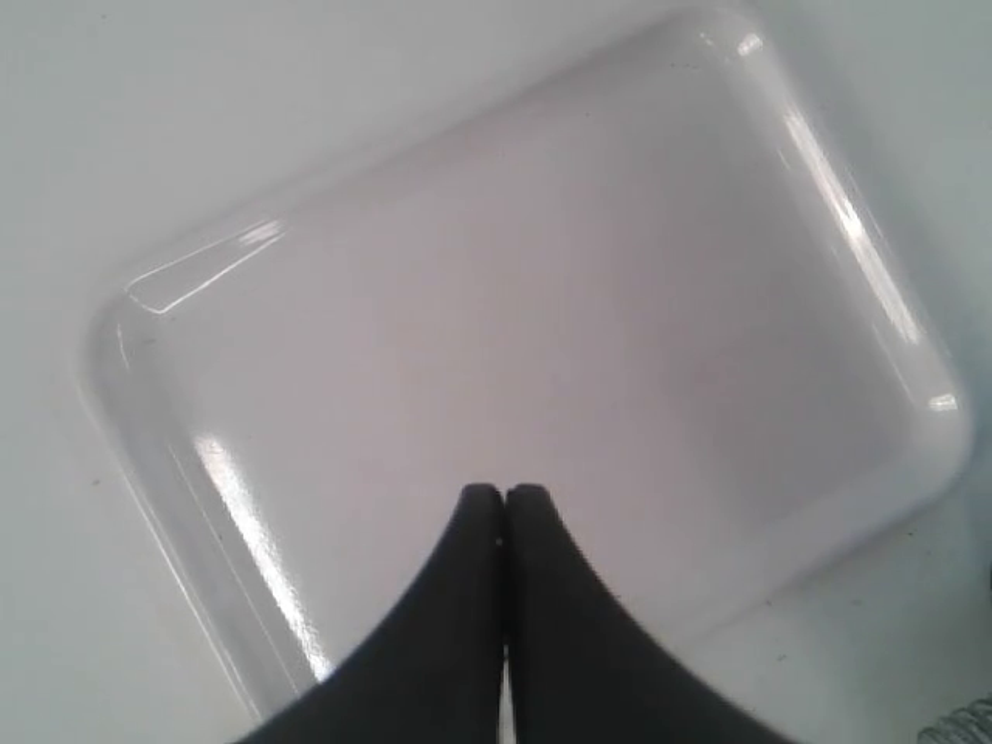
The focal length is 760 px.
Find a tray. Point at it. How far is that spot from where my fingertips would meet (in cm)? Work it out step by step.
Where the fingertips would meet: at (505, 540), depth ≈ 12.0 cm
Tray: at (543, 310), depth ≈ 27.0 cm
Ahead = object depth − fingertip depth = 27.0 − 12.0 = 15.0 cm
Right of the fingertips ≈ 1.6 cm
Down from the fingertips ≈ -4.1 cm
Straight-line distance = √(ahead² + right² + down²) = √(15.0² + 1.6² + (-4.1)²) = 15.6 cm
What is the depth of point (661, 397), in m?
0.27
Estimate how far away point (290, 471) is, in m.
0.26
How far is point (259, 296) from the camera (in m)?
0.27
